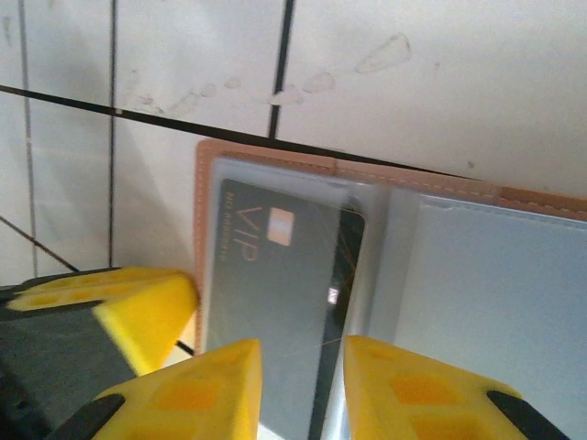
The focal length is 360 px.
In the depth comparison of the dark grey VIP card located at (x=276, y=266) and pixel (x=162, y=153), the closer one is the dark grey VIP card located at (x=276, y=266).
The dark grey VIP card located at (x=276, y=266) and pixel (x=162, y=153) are 0.079 meters apart.
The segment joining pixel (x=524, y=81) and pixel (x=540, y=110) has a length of 0.008 meters.
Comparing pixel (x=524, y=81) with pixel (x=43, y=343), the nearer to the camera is pixel (x=524, y=81).
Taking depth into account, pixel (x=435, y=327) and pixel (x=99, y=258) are 0.185 meters apart.
